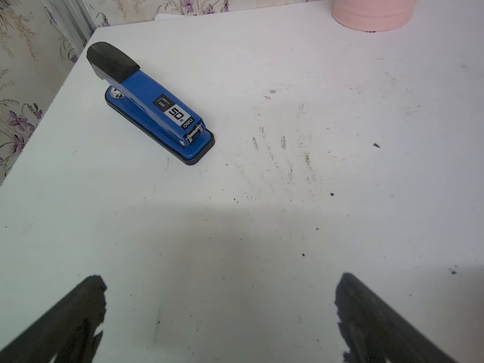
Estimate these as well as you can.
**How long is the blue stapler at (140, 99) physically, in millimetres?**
153

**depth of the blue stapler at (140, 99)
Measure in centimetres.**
21.0

